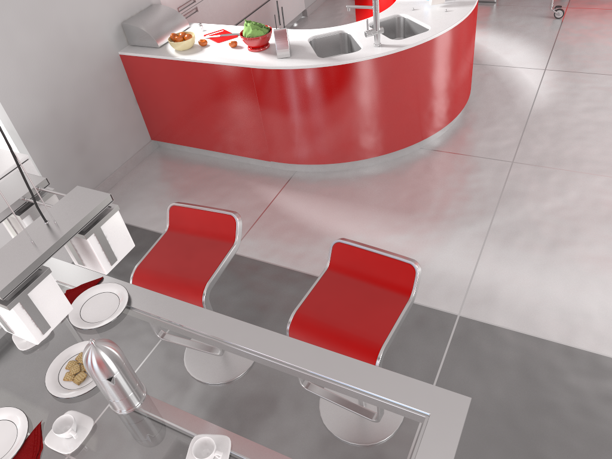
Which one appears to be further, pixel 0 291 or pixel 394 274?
pixel 394 274

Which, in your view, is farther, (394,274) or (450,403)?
(394,274)

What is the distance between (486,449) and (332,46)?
2847 millimetres

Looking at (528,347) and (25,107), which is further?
(25,107)

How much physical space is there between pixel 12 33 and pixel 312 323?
2740 mm

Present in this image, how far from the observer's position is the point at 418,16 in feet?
12.6

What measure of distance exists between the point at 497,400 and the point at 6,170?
2847mm

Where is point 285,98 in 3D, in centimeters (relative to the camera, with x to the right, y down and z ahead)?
(-14, -90, 365)

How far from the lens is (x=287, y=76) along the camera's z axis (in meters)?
3.54

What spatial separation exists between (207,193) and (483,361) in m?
2.34

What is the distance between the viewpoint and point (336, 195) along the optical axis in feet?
12.6

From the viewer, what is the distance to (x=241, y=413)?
4.97ft

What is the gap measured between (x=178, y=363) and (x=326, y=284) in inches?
29.0

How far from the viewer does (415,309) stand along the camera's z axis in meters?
2.97

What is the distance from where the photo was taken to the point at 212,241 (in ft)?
8.17

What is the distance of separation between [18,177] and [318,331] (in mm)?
1193

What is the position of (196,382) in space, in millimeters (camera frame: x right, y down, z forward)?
(-332, 466, 1612)

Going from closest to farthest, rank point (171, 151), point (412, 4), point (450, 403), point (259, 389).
point (450, 403), point (259, 389), point (412, 4), point (171, 151)

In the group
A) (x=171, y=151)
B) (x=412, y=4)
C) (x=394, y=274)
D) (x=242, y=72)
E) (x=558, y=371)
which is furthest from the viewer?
(x=171, y=151)

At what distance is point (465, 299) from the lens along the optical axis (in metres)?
2.98

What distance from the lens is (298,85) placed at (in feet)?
11.7

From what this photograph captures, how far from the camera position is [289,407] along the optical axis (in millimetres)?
1512

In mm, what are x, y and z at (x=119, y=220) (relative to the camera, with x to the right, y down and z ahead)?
(-412, -20, 1172)
